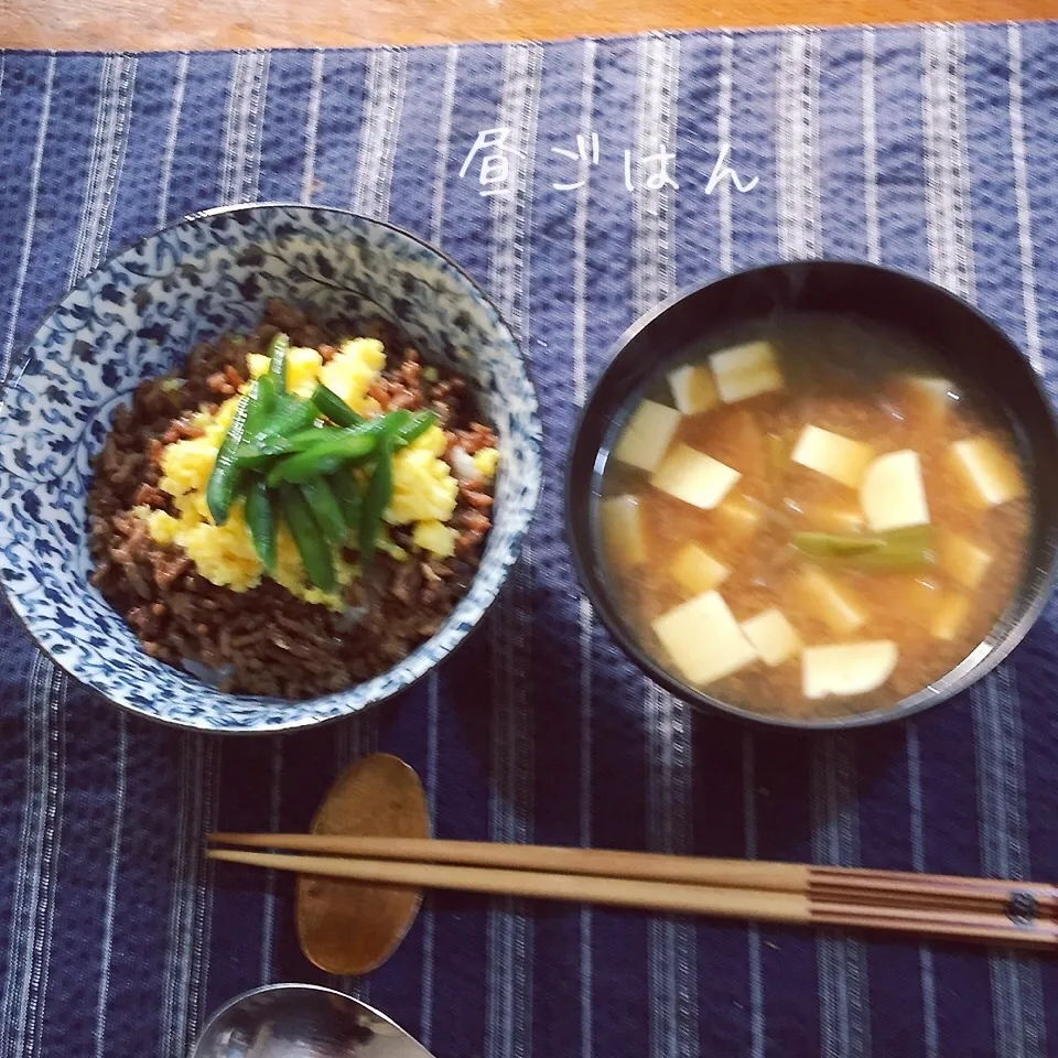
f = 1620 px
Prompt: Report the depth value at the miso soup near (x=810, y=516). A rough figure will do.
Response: 15 inches.

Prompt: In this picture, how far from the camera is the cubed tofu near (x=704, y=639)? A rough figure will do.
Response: 15 inches.

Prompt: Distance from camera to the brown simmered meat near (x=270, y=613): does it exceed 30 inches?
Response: No.

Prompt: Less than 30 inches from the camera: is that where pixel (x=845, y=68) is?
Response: Yes.

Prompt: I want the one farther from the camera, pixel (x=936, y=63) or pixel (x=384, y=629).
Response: Pixel (x=936, y=63).

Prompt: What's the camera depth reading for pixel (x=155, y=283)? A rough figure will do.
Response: 15 inches.

